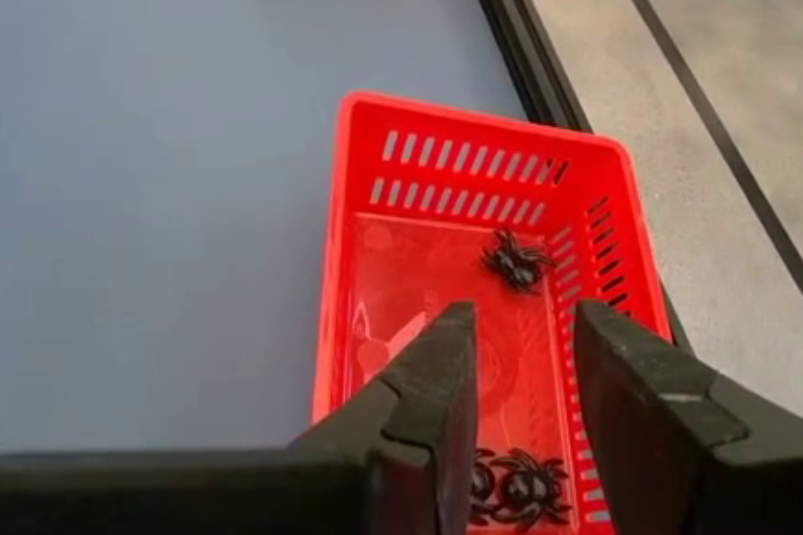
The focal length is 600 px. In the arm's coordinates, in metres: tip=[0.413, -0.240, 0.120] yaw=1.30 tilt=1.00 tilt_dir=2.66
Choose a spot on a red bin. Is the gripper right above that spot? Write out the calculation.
Red bin: at (464, 181)
Where the gripper would land: (381, 480)
Offset right in the picture ≈ 0.017 m
Offset up in the picture ≈ 0.108 m
Picture right, in the arm's axes = (cos(yaw), sin(yaw)) = (cos(1.30), sin(1.30)) = (0.267, 0.964)
Picture up, in the arm's axes = (-sin(yaw), cos(yaw)) = (-0.964, 0.267)
Move = offset right × picture right + offset up × picture up = 0.017 × (0.267, 0.964) + 0.108 × (-0.964, 0.267) = (-0.100, 0.045) m
Target = tip + move = (0.413, -0.240) + (-0.100, 0.045) = (0.313, -0.195) m
Length of the move = √((-0.100)² + 0.045²) = 0.110 m
Lined up (within 0.02 m)? 0.110 ≥ 0.02, so no
